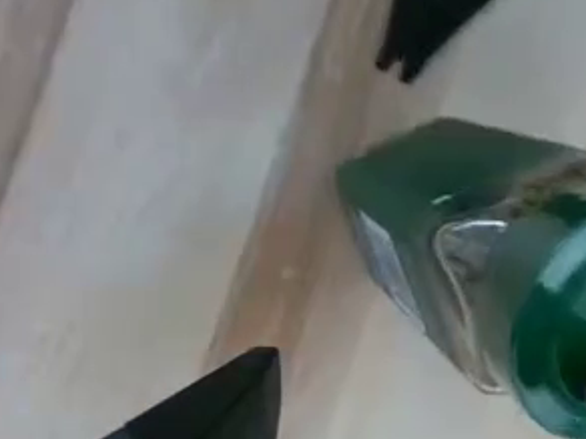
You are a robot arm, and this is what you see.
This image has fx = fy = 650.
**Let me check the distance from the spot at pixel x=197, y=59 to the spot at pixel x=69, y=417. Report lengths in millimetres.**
113 millimeters

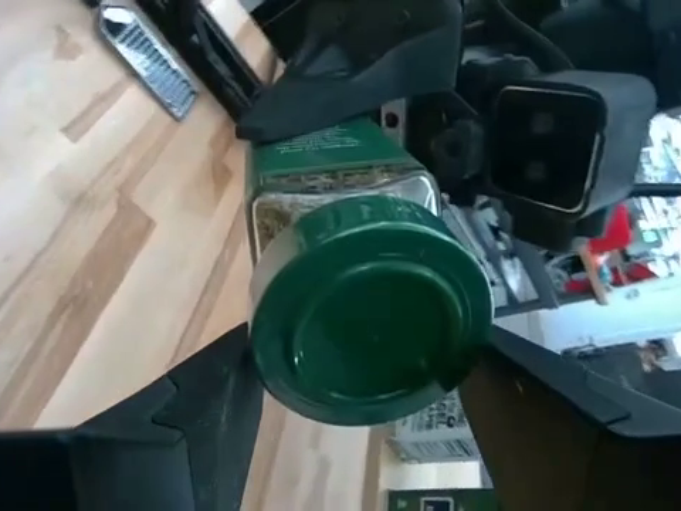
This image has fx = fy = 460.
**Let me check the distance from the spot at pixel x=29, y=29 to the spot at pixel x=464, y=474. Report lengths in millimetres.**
537 millimeters

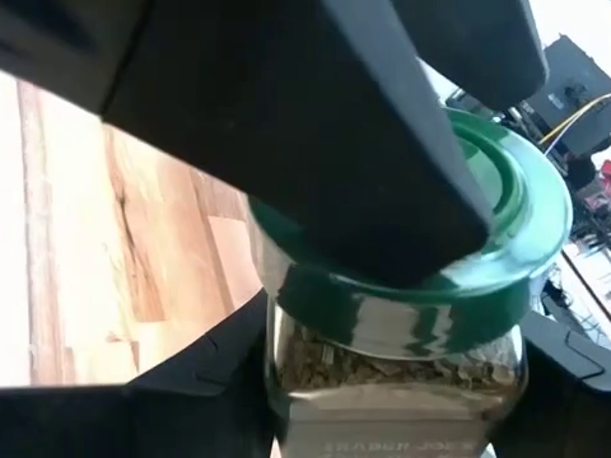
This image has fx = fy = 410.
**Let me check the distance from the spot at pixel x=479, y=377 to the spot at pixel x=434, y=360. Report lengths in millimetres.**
7 millimeters

